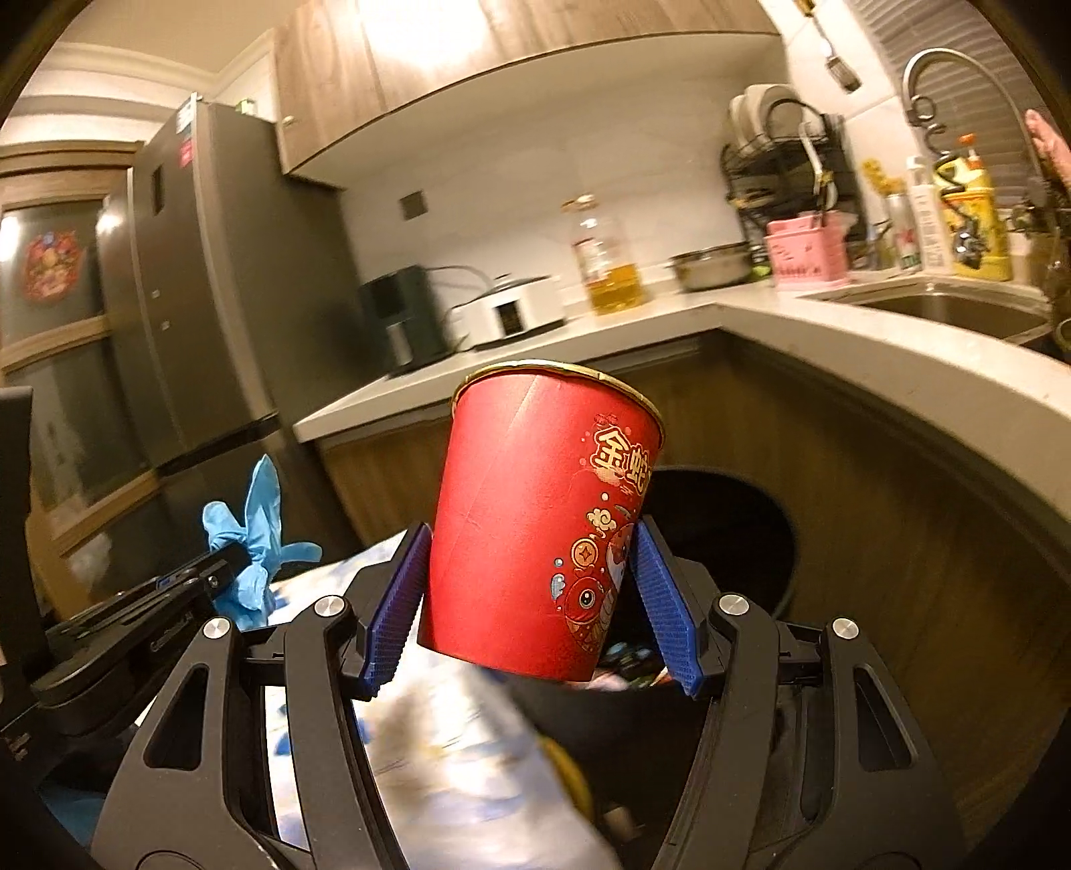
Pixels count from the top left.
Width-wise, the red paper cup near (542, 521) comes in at 5 cm.
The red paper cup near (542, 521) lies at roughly 10 cm from the camera.
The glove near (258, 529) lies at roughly 18 cm from the camera.
